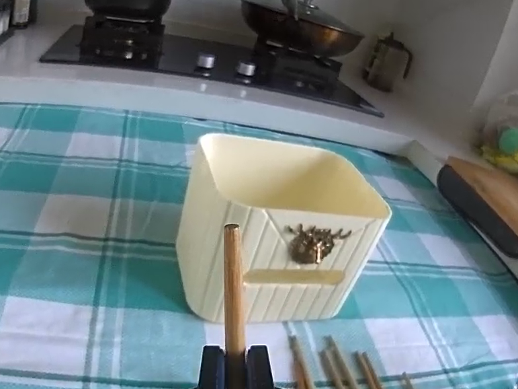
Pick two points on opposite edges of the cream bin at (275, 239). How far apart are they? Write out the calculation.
Physical size ≈ 18.2 cm
Opposite edges: (268, 322), (297, 143)
Size in the image = √((297 - 268)² + (322 - 143)²) = 181 px
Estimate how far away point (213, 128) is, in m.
0.69
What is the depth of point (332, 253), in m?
0.34
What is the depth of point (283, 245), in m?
0.32
